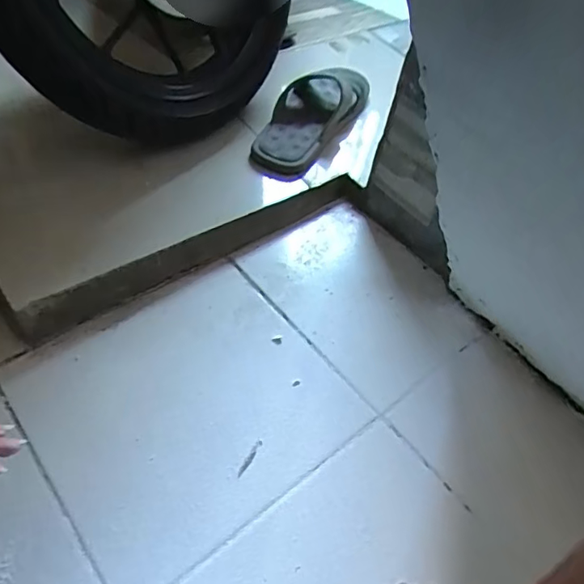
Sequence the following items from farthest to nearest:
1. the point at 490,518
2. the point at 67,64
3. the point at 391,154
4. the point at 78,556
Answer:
1. the point at 391,154
2. the point at 67,64
3. the point at 490,518
4. the point at 78,556

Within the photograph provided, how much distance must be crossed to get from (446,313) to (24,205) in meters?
0.554

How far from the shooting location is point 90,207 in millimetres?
653

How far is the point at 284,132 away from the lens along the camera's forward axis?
75.7cm

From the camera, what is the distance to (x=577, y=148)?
45.7cm

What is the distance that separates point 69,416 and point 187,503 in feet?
0.505

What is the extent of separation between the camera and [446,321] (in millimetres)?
632

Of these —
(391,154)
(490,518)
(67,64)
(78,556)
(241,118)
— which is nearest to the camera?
(78,556)

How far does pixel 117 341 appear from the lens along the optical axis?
57.3 cm

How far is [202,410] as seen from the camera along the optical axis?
533 mm

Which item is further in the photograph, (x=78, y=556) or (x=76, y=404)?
(x=76, y=404)

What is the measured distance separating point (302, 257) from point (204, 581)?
15.35 inches

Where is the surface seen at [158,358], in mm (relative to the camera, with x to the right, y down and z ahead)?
(-148, 74, 561)

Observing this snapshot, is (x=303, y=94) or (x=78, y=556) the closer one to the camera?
(x=78, y=556)

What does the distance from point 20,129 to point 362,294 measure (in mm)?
498

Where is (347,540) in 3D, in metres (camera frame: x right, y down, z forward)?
(0.051, 0.230, 0.468)

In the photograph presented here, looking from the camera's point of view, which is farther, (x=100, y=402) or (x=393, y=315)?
(x=393, y=315)

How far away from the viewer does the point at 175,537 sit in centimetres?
46.4

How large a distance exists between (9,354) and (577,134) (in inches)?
24.16

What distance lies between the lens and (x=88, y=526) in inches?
18.18

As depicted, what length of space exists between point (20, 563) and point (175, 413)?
0.594ft

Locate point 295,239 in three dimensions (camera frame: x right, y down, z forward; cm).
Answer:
(0.5, -7.3, 69.7)

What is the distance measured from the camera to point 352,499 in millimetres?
491
